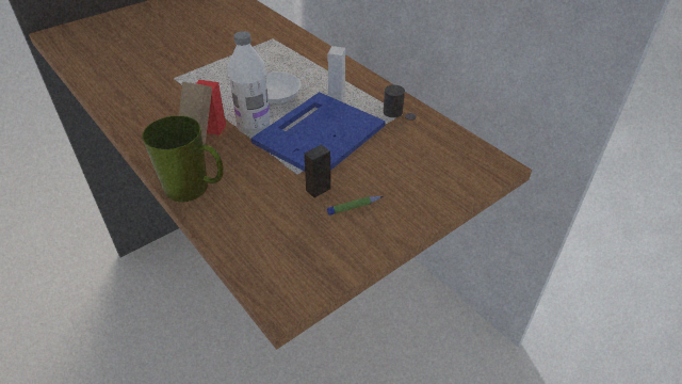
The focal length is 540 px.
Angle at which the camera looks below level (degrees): 43
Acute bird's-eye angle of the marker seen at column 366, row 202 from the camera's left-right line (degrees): 22
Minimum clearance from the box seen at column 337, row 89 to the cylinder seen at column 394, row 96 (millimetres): 98
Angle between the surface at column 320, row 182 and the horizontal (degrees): 90
